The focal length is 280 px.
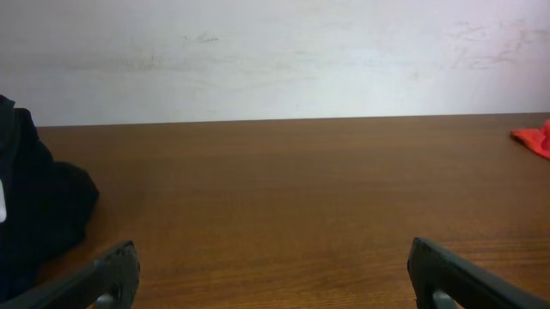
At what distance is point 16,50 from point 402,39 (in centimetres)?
74.0

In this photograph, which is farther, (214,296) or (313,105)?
(313,105)

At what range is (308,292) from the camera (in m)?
0.268

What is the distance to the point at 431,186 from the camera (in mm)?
424

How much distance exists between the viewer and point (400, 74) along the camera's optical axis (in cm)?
61.6

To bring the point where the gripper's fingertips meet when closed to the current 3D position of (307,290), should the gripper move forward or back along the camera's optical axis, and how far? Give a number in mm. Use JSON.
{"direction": "forward", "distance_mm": 175}

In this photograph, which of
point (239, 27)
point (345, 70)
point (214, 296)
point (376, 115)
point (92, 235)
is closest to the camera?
point (214, 296)

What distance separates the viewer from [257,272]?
286 mm

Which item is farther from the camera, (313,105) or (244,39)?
(313,105)

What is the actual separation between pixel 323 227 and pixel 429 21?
0.502m

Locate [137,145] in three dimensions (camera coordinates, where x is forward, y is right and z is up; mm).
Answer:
(509, -253, 18)

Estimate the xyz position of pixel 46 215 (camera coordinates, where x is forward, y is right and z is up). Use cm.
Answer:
(28.1, -23.4, -6.2)

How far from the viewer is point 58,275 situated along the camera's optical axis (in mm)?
276

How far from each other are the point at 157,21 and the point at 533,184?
0.692 m

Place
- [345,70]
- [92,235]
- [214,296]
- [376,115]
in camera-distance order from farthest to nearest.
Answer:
[376,115] → [345,70] → [92,235] → [214,296]

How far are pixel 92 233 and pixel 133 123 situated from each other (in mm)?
319

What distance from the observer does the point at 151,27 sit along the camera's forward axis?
511mm

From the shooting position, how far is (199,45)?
535 mm

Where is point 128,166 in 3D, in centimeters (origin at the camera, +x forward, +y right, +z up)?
(45.2, -24.1, -1.8)

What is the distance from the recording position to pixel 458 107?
26.50 inches

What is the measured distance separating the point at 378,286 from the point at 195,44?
50.1 centimetres

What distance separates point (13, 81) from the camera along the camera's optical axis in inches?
20.55

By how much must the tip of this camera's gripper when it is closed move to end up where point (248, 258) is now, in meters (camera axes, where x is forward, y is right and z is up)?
(0.205, -0.029, -0.078)

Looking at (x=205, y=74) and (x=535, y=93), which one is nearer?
(x=205, y=74)

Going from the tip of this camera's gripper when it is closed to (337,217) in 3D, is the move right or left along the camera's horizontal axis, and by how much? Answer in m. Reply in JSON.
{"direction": "right", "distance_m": 0.080}

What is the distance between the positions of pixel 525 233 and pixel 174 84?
61.1 cm

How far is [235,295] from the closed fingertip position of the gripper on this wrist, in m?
0.199
